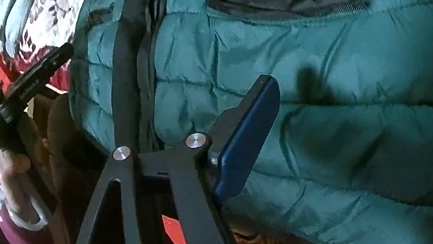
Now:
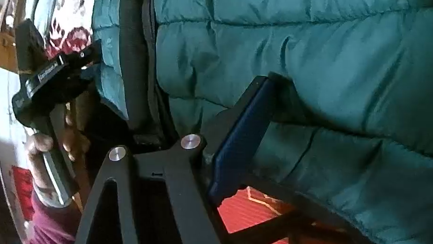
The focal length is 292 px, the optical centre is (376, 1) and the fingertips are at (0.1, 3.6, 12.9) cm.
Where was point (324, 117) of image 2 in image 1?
[316, 175]
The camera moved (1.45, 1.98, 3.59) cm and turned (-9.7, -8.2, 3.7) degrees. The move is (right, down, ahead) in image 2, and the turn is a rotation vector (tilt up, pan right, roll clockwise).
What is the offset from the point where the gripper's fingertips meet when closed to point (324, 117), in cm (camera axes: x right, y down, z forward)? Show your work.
Match in image 1: (316, 175)
Lens distortion: too large to triangulate
Depth by eye: about 9.7 cm
Right of the camera: about -1.9 cm
Down from the camera: about 4.1 cm
Offset = (right, down, depth) - fingertips = (-1.9, 4.1, 9.7) - (0.1, 3.6, 12.9) = (-2.0, 0.5, -3.2) cm
Between the fingers? maybe
